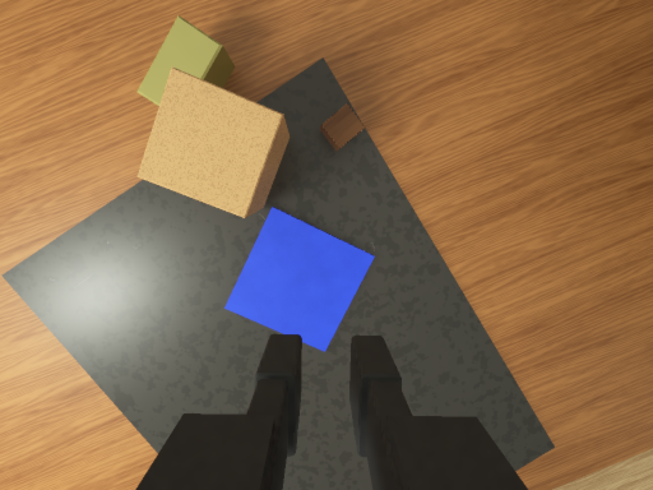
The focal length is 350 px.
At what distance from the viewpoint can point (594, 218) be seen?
314mm

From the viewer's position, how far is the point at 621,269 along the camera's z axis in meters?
0.324

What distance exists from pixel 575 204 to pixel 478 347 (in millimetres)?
153

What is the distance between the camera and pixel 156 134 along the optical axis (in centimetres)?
18.8

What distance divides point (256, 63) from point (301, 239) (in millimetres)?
142

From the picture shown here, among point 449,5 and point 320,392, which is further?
point 320,392

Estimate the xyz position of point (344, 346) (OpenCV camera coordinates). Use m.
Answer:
(0.017, 0.091, 0.317)

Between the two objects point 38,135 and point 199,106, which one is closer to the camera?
point 199,106

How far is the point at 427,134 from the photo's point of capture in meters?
0.292

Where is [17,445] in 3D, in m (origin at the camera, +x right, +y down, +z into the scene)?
(-0.276, 0.180, 0.315)

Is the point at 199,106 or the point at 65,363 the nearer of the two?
the point at 199,106

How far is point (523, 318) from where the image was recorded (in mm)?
326

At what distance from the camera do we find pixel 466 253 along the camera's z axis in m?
0.312

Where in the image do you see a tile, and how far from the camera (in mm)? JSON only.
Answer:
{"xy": [299, 280], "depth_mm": 300}

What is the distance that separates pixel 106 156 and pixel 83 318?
0.449 feet

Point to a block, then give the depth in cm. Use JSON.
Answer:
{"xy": [342, 126], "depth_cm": 26.1}

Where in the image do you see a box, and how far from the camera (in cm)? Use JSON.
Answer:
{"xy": [214, 146], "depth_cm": 19.1}

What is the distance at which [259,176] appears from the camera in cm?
19.5

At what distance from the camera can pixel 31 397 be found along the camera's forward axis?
12.15 inches

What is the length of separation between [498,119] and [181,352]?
0.335m
